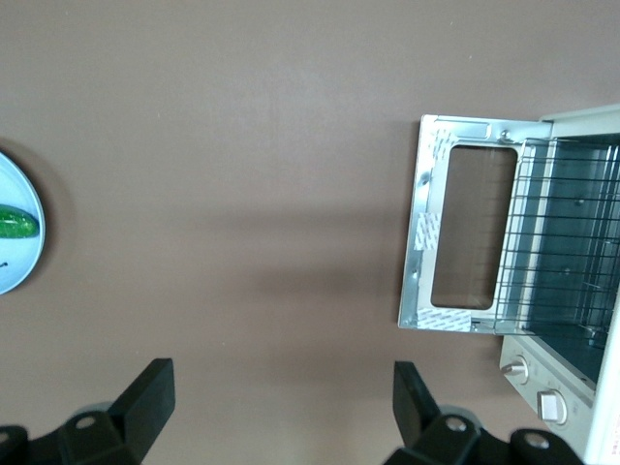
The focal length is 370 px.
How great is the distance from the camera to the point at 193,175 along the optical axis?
51.4cm

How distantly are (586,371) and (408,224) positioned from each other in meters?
0.266

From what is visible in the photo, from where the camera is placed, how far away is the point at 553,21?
47.8 centimetres

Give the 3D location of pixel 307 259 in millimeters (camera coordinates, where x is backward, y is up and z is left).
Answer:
(-540, -37, 10)

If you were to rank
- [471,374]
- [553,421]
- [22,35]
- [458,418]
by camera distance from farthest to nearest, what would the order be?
[471,374]
[22,35]
[553,421]
[458,418]

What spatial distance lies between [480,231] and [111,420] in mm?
526

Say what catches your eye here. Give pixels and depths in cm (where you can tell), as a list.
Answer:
- small white toaster oven (567, 281)
- silver-grey metal-framed oven door (464, 235): 53.7 cm

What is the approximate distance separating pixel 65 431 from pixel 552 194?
0.547 meters

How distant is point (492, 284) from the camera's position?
1.809 ft

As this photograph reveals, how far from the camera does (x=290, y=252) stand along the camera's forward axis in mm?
538

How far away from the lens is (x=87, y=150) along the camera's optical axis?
1.657ft

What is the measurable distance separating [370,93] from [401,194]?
5.61 inches

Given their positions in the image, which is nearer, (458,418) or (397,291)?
(458,418)

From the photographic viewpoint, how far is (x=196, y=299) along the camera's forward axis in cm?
55.1

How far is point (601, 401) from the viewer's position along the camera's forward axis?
35.7 centimetres

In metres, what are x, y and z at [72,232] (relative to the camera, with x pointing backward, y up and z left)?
(-0.528, 0.002, 0.345)

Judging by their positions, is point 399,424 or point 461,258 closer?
point 399,424

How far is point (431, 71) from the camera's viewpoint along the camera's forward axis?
49.0 centimetres
